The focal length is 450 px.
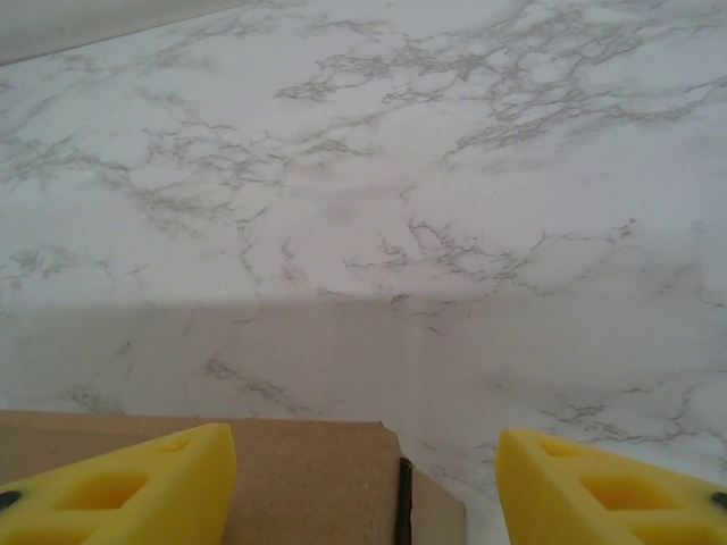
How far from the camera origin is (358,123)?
0.393 metres

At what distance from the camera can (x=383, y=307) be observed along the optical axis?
0.307 meters

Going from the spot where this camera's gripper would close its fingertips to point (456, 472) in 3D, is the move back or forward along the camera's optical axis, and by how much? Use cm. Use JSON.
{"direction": "forward", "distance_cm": 15.7}

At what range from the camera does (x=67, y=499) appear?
6.5 cm

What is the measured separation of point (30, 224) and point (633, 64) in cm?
57.8

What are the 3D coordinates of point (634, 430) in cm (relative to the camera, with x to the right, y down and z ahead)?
(14.4, 8.2, 23.5)

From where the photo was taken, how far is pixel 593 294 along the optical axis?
0.891ft

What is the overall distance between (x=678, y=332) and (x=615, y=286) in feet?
0.134

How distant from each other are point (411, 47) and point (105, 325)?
14.53 inches

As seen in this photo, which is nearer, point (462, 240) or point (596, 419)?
point (596, 419)

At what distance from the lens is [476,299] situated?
0.291 metres

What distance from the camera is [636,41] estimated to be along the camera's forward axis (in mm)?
348

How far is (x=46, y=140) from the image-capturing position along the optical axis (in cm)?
52.6

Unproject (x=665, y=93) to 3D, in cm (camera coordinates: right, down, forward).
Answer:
(21.8, -13.2, 32.0)

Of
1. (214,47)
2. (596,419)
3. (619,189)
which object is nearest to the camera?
(596,419)

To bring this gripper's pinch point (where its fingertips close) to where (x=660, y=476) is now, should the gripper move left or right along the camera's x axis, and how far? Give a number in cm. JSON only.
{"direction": "right", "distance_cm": 4.5}

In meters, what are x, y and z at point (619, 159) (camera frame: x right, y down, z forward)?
(0.177, -0.081, 0.307)

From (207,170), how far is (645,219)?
361mm

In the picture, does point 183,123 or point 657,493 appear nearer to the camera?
point 657,493

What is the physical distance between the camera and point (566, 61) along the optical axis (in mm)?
358

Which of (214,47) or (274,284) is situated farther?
(214,47)

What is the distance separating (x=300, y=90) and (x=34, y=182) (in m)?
0.321

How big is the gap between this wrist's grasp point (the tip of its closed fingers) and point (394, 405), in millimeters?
189

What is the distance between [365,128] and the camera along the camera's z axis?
38.7 cm

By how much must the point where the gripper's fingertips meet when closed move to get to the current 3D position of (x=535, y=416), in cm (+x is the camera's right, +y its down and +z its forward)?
(9.7, 4.3, 15.8)

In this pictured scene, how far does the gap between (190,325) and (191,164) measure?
0.567 feet

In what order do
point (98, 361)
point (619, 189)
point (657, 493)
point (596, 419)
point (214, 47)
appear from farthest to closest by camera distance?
1. point (214, 47)
2. point (98, 361)
3. point (619, 189)
4. point (596, 419)
5. point (657, 493)
